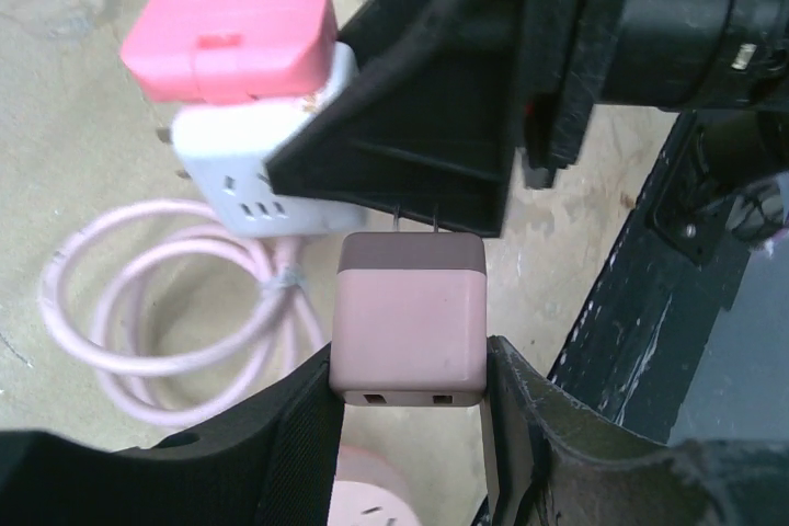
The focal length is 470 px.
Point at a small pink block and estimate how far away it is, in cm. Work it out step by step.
Position in the image: (214, 52)
Opposite edges: (122, 52), (332, 52)
Span in pixels = 332 - 122 = 210 px
Actual span: about 6.3 cm
Depth = focal length * actual span / span in pixels = 470 * 6.3 / 210 = 14.1 cm
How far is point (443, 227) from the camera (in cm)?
15.6
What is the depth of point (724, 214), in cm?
41.3
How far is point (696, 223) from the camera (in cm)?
40.0
